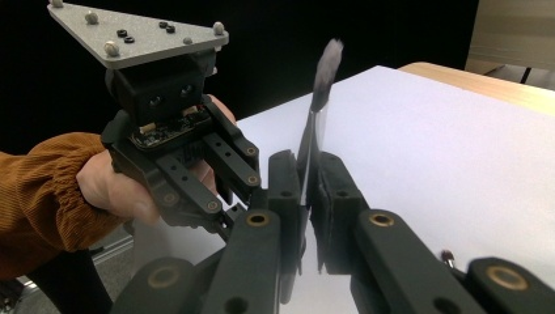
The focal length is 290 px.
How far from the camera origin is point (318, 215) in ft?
0.270

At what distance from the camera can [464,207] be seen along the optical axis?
0.842 ft

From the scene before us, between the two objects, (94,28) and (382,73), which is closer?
(94,28)

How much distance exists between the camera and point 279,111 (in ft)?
1.672

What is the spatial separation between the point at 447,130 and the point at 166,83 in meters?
0.341

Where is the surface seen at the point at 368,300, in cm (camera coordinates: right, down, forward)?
(2.1, 3.3, 6.4)

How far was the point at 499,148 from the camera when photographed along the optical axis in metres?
0.306

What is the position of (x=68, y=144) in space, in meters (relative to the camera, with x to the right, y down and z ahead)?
(-0.170, -0.010, 0.230)

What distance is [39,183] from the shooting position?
8.38 inches

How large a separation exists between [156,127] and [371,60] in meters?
0.935

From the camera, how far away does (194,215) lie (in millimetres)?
145

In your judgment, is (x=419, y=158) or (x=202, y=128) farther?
(x=419, y=158)

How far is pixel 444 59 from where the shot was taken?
112.7 cm

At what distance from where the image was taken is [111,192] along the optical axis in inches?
6.33

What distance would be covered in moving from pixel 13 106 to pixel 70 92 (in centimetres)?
10.5

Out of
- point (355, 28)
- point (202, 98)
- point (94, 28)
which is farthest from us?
point (355, 28)

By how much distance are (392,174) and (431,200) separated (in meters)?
0.052

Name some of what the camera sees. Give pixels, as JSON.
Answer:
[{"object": "makeup brush", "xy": [325, 69]}]
